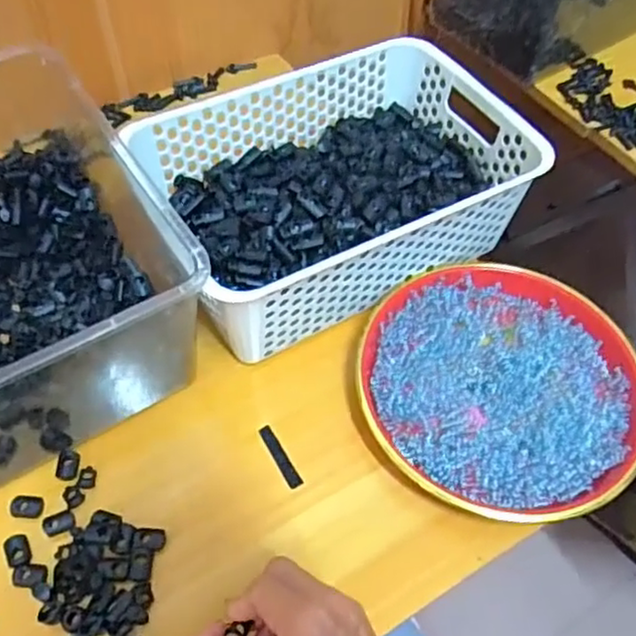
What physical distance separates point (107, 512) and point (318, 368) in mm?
190

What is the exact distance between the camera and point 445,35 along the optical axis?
80.8 cm

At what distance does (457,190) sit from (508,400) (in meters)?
0.189

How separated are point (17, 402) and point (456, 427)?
33.0cm

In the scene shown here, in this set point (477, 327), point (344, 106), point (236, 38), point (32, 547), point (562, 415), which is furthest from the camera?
point (236, 38)

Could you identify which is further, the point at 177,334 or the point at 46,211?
the point at 46,211

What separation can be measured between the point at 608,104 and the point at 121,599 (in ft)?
2.268

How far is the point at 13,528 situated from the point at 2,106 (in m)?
0.460

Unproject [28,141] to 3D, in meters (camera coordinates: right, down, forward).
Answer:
(-0.300, -0.184, 0.664)

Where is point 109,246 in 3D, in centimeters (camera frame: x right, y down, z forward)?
(-18.1, -6.2, 55.6)

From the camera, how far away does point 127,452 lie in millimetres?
477

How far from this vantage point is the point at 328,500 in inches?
18.33

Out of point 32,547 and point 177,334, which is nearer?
point 32,547

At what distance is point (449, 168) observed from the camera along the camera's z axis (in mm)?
580

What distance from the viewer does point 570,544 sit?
0.948 m

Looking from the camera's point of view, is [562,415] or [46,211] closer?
[562,415]

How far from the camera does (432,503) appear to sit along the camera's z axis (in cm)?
46.0

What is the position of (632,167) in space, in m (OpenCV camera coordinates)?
(0.335, -0.160, 0.679)

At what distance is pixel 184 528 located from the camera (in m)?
0.445

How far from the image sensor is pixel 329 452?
1.589ft

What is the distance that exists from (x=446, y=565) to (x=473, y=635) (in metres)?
0.508

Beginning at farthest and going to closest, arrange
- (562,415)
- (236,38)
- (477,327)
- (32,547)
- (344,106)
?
(236,38), (344,106), (477,327), (562,415), (32,547)

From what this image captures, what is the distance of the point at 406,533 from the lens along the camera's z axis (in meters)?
0.455
